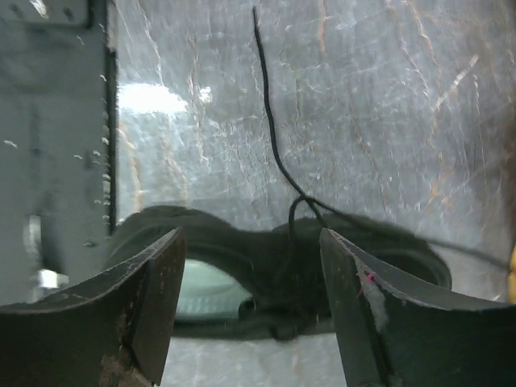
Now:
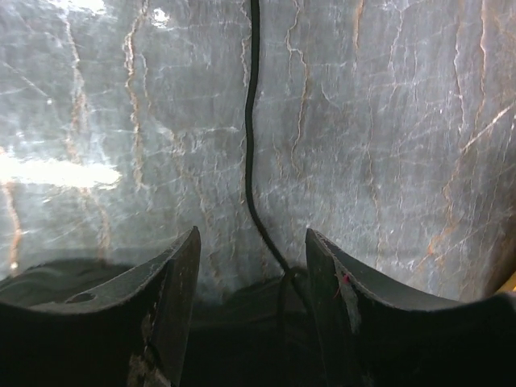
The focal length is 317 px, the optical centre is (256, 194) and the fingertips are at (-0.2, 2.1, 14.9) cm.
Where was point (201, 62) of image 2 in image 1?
[230, 81]
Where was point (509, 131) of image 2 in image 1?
[475, 89]
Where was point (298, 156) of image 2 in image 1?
[300, 128]
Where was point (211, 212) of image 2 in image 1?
[248, 172]
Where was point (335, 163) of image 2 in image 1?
[329, 130]
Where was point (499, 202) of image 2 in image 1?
[490, 147]
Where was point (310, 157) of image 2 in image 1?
[309, 128]
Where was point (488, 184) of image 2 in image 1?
[471, 132]
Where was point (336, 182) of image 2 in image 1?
[333, 143]
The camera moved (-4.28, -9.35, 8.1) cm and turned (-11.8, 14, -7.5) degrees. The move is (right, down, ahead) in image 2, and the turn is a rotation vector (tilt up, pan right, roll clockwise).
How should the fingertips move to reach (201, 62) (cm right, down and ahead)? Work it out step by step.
Match in image 1: (230, 81)
Lens distortion: small
With the camera's turn undone = (230, 81) rotated by (11.8, -14, 7.5) degrees = (164, -16)
Disparity in y = -16 - 62 = -78 px
Pixels from centre = -16 - 194 = -210 px
Depth = (focal length * move down - pixels from centre * move ahead) / disparity = (317 * (-9.35) - (-210) * 8.1) / (-78) = (-2963.95 - (-1701)) / (-78) = -1262.95 / (-78) = 16.2 cm
Right of the camera = (x - centre x) * depth / focal length = (201 - 256) * 16.2 / 317 = -2.8 cm
Down from the camera = (y - centre y) * depth / focal length = (62 - 194) * 16.2 / 317 = -6.7 cm
Offset = (right, down, depth) - fingertips = (-2.8, -6.7, 16.2) - (-0.2, 2.1, 14.9) = (-2.6, -8.8, 1.3) cm
If I closed now, would that point be between the fingertips? no
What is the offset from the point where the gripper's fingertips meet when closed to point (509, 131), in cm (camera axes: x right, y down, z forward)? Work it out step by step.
Match in image 1: (475, 89)
Lens distortion: small
With the camera's turn undone = (475, 89) rotated by (11.8, -14, 7.5) degrees = (402, 54)
Disparity in x = 402 - 509 = -107 px
Pixels from centre = 402 - 256 = 146 px
Depth = (focal length * move right - pixels from centre * move ahead) / disparity = (317 * (-4.28) - 146 * 8.1) / (-107) = (-1356.76 - 1182.6) / (-107) = -2539.36 / (-107) = 23.7 cm
Right of the camera ~ 19.3 cm
Down from the camera ~ -4.7 cm
Offset = (right, down, depth) - fingertips = (19.3, -4.7, 23.7) - (-0.2, 2.1, 14.9) = (19.5, -6.8, 8.8) cm
If I closed now, would that point be between the fingertips? no
